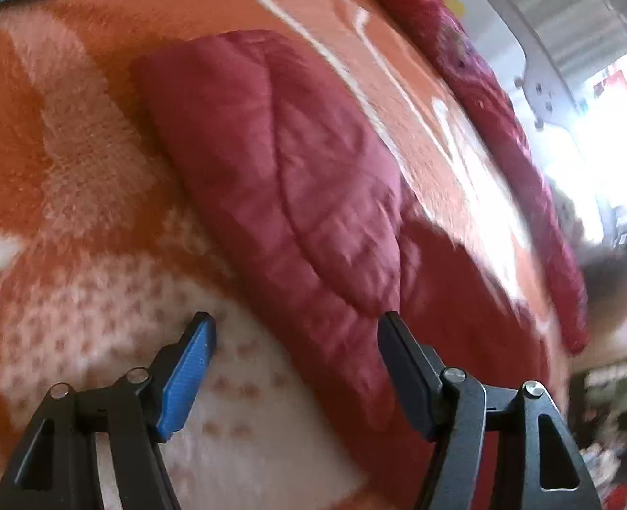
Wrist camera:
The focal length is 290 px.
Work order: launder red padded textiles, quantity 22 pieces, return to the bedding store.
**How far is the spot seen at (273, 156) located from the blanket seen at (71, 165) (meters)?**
0.077 m

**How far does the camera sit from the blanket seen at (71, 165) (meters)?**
0.074 m

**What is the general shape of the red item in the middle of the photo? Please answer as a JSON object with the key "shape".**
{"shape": "elongated"}

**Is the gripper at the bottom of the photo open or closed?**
The gripper is open.

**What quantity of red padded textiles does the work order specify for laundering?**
The work order specifies 22 pieces.

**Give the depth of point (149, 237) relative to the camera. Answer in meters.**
0.090 m

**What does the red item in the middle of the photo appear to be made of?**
It appears to be made of soft, padded fabric.

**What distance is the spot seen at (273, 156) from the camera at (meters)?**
0.105 m

